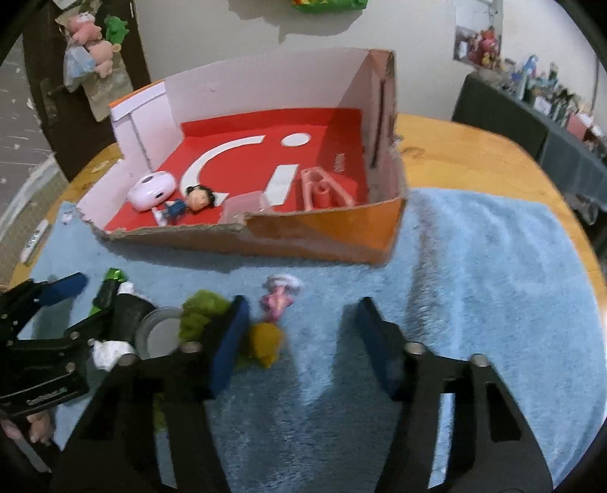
point x=398, y=74 depth: 87.4cm
d(point x=256, y=399, point x=420, y=215): 16.4cm
point x=431, y=342 camera range: 9.6cm
camera range to point x=256, y=399: 9.7cm
est. distance point x=155, y=313 to point x=441, y=290: 17.0cm
distance from camera to point x=441, y=290: 11.2cm
